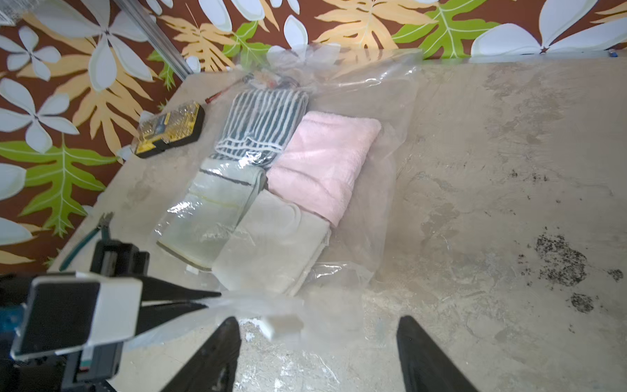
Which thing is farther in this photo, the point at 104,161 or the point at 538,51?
the point at 104,161

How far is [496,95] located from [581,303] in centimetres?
31.0

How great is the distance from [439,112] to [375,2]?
9.57 inches

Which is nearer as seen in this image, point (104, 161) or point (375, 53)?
point (375, 53)

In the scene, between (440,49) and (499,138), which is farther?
(440,49)

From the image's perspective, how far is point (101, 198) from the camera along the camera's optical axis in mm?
645

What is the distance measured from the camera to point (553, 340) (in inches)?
9.83

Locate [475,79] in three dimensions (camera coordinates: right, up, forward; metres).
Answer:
(0.300, 0.201, 0.428)

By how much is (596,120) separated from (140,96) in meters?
1.05

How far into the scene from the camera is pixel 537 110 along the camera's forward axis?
36.6 cm

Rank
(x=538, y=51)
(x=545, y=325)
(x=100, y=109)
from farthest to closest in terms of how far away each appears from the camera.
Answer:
1. (x=100, y=109)
2. (x=538, y=51)
3. (x=545, y=325)

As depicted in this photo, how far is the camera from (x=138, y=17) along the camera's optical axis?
0.69 meters

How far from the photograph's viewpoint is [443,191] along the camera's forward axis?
0.36 meters

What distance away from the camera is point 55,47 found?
568 mm

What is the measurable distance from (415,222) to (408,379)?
0.958 feet

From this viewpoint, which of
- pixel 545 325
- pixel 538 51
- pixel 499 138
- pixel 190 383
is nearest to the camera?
pixel 190 383

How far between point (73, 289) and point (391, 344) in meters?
0.31

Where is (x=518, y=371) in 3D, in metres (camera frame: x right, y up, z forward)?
(0.221, -0.176, 0.248)

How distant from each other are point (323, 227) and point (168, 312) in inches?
8.42

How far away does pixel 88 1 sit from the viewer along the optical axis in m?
0.61

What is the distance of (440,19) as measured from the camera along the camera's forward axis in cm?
44.4

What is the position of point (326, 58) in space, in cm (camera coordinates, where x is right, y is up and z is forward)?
(3.4, 32.3, 59.0)

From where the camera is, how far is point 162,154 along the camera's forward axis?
64.2cm
